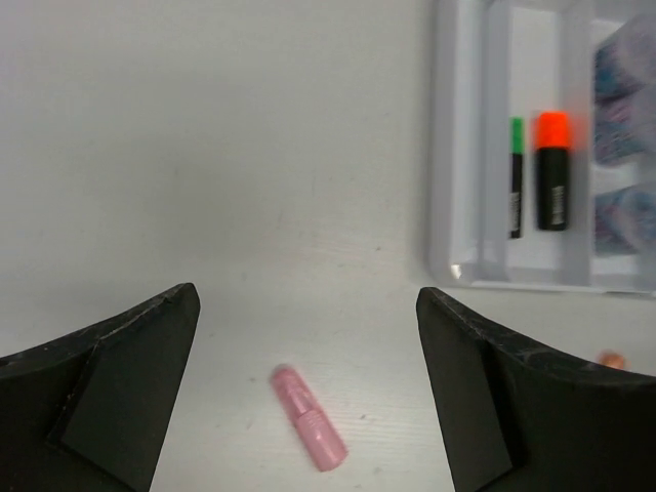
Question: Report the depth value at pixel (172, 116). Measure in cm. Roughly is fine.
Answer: It's 32 cm away.

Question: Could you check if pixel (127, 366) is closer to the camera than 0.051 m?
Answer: No

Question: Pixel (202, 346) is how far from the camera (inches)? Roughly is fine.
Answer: Approximately 12 in.

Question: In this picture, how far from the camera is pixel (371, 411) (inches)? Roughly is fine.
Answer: 13 in, roughly.

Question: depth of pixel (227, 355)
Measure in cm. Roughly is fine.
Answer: Maybe 31 cm.

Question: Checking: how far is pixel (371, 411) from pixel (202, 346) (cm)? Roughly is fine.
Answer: Approximately 15 cm.

